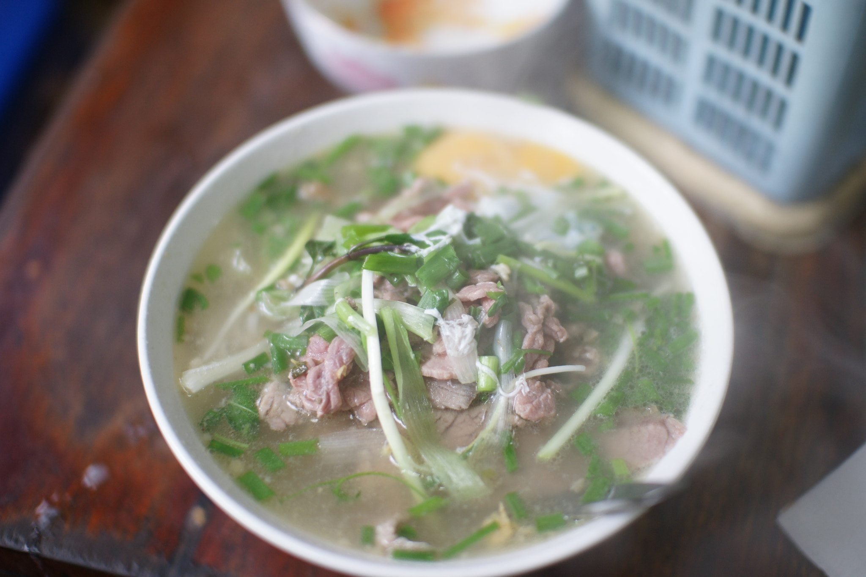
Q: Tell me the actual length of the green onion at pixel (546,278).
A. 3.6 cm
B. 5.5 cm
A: A
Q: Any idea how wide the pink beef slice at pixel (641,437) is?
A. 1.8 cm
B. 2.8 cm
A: A
